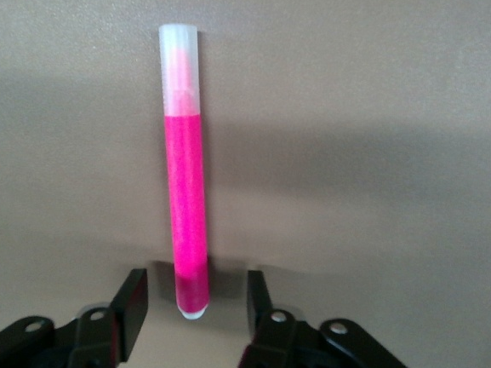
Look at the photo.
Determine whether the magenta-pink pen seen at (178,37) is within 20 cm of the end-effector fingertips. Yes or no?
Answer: yes
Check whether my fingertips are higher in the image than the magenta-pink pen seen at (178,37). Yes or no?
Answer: no
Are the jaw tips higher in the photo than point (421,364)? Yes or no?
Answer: yes
